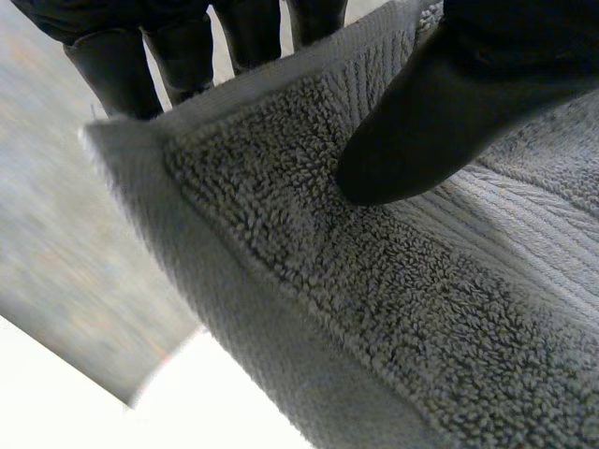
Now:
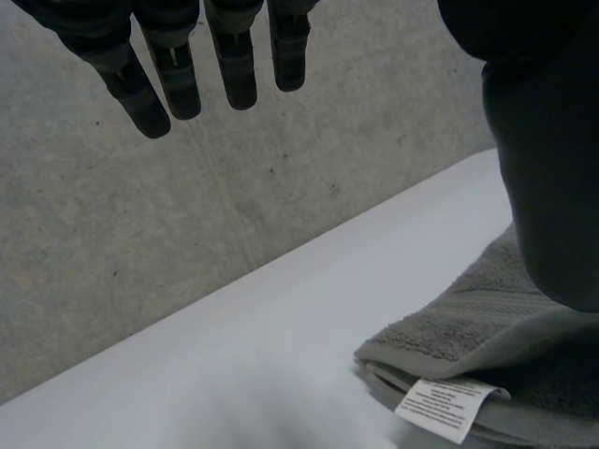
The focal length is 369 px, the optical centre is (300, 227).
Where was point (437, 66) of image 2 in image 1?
out of view
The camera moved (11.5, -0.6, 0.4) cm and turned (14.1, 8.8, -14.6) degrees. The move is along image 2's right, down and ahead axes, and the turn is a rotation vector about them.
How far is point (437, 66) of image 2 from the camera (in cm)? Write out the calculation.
In image 1: out of view, so can't triangulate
Depth by eye ≈ 84.9 cm
